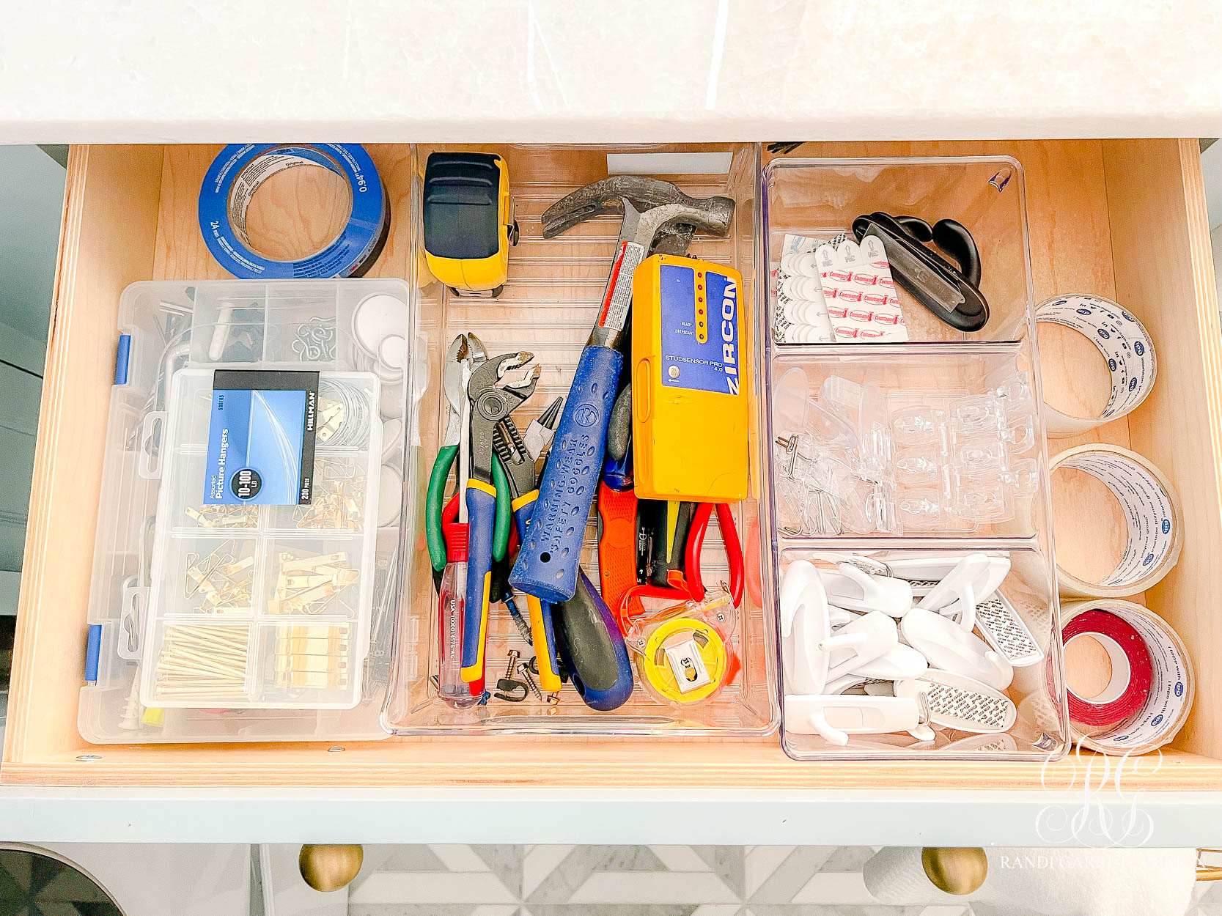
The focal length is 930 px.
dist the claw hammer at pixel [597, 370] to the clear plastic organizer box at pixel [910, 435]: 21.8 cm
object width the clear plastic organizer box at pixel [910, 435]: 18.3 cm
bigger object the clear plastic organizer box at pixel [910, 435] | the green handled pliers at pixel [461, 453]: The clear plastic organizer box
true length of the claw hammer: 26.9 cm
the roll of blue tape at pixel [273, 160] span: 12.2 cm
